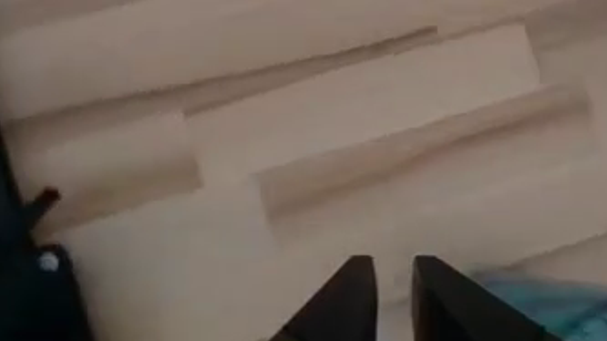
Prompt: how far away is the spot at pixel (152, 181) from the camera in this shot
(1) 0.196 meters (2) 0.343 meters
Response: 2

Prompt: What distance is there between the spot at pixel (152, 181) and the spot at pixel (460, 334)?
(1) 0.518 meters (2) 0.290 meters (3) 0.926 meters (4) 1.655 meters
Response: 2

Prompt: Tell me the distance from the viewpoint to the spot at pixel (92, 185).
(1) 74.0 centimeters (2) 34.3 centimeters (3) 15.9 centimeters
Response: 2

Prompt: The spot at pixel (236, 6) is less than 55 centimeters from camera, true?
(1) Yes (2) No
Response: 1

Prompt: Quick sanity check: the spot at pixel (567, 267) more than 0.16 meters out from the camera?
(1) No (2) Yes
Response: 2

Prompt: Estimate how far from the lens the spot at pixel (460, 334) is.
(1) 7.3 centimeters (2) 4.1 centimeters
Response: 1

